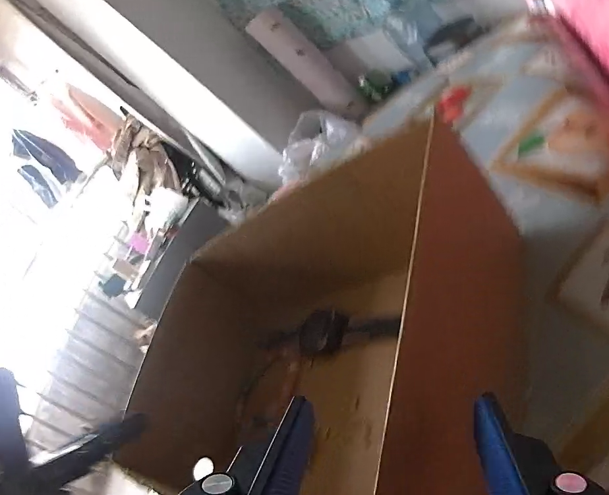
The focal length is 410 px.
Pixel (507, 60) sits 41 cm from the camera.
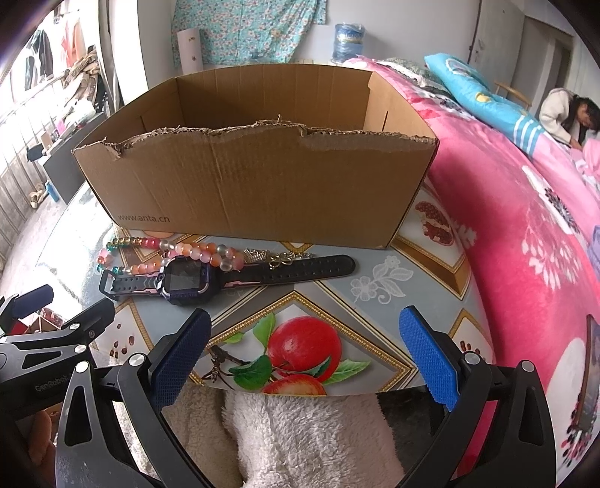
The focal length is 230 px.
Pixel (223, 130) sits 11 cm from the camera.
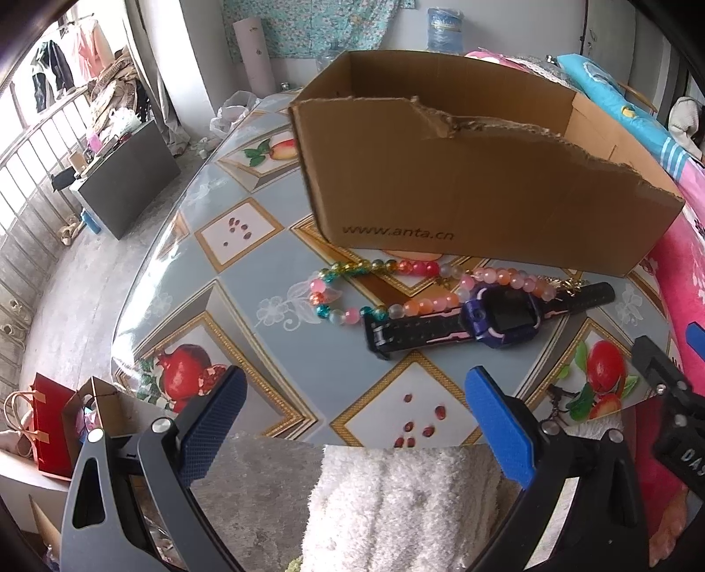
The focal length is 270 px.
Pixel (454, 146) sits 11 cm from the camera.
